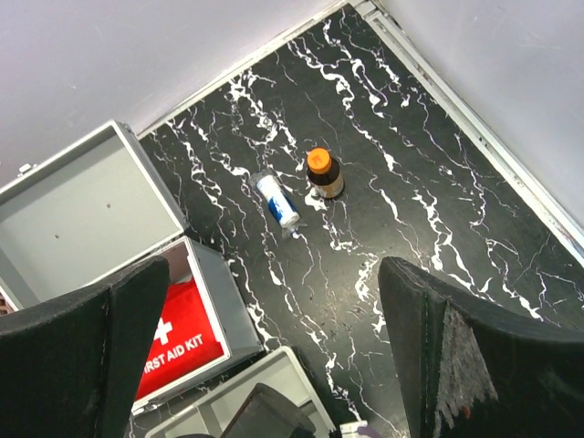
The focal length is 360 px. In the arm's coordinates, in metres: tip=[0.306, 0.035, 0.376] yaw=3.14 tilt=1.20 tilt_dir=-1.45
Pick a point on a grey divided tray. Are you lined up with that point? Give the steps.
Grey divided tray: at (278, 370)
Spot straight below the gripper: (358, 310)
Error right in the image: about -0.112 m
Error up in the image: about -0.077 m
Image right, in the arm's axes = (cos(yaw), sin(yaw)) = (cos(3.14), sin(3.14)) = (-1.000, 0.002)
Image up, in the arm's axes = (-sin(yaw), cos(yaw)) = (-0.002, -1.000)
Move = error right * image right + error up * image up = -0.112 * (-1.000, 0.002) + (-0.077) * (-0.002, -1.000) = (0.112, 0.077) m
New position = tip + move = (0.306, 0.035) + (0.112, 0.077) = (0.418, 0.112) m
Distance to move = sqrt(0.112^2 + 0.077^2) = 0.136 m
Lined up (within 0.02 m)? 0.136 >= 0.02, so no
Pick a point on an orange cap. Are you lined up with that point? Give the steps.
Orange cap: at (319, 160)
Spot straight below the gripper: (358, 310)
Error right in the image: about -0.029 m
Error up in the image: about 0.180 m
Image right, in the arm's axes = (cos(yaw), sin(yaw)) = (cos(3.14), sin(3.14)) = (-1.000, 0.002)
Image up, in the arm's axes = (-sin(yaw), cos(yaw)) = (-0.002, -1.000)
Move = error right * image right + error up * image up = -0.029 * (-1.000, 0.002) + 0.180 * (-0.002, -1.000) = (0.029, -0.180) m
New position = tip + move = (0.306, 0.035) + (0.029, -0.180) = (0.335, -0.145) m
Distance to move = sqrt(0.029^2 + (-0.180)^2) = 0.182 m
Lined up (within 0.02 m)? 0.182 >= 0.02, so no
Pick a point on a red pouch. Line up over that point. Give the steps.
Red pouch: at (185, 346)
Spot straight below the gripper: (358, 310)
Error right in the image: about -0.233 m
Error up in the image: about -0.045 m
Image right, in the arm's axes = (cos(yaw), sin(yaw)) = (cos(3.14), sin(3.14)) = (-1.000, 0.002)
Image up, in the arm's axes = (-sin(yaw), cos(yaw)) = (-0.002, -1.000)
Move = error right * image right + error up * image up = -0.233 * (-1.000, 0.002) + (-0.045) * (-0.002, -1.000) = (0.233, 0.045) m
New position = tip + move = (0.306, 0.035) + (0.233, 0.045) = (0.539, 0.080) m
Distance to move = sqrt(0.233^2 + 0.045^2) = 0.237 m
Lined up already (within 0.02 m)? 0.237 >= 0.02, so no
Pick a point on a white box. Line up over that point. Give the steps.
White box: at (94, 210)
Spot straight below the gripper: (358, 310)
Error right in the image: about -0.328 m
Error up in the image: about 0.128 m
Image right, in the arm's axes = (cos(yaw), sin(yaw)) = (cos(3.14), sin(3.14)) = (-1.000, 0.002)
Image up, in the arm's axes = (-sin(yaw), cos(yaw)) = (-0.002, -1.000)
Move = error right * image right + error up * image up = -0.328 * (-1.000, 0.002) + 0.128 * (-0.002, -1.000) = (0.328, -0.129) m
New position = tip + move = (0.306, 0.035) + (0.328, -0.129) = (0.634, -0.094) m
Distance to move = sqrt(0.328^2 + (-0.129)^2) = 0.352 m
Lined up already (within 0.02 m)? 0.352 >= 0.02, so no
